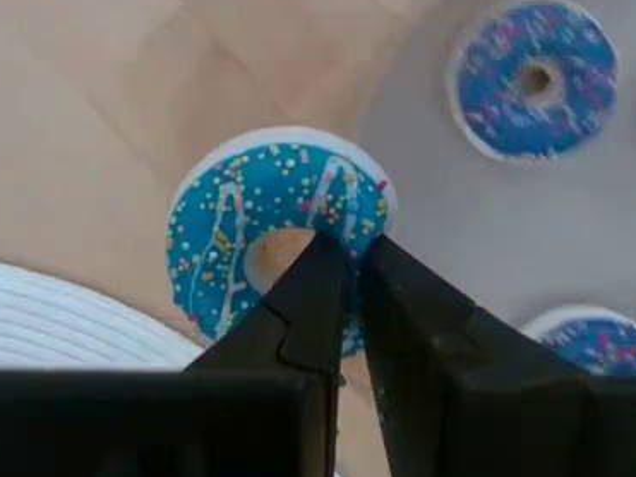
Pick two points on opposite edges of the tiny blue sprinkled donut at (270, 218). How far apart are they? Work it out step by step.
True size ≈ 4.5 cm
Edges: (168, 271), (369, 156)
Size in the image = √((369 − 168)² + (271 − 156)²) = 232 px
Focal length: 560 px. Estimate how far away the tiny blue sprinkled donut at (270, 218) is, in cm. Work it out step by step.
Distance = focal length × true size ÷ size in the image = 560 × 4.5 ÷ 232 = 10.9 cm
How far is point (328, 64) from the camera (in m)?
0.182
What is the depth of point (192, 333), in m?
0.199
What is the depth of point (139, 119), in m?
0.187
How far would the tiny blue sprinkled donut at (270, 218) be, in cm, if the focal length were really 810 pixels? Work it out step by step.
Distance = focal length × true size ÷ size in the image = 810 × 4.5 ÷ 232 = 15.7 cm
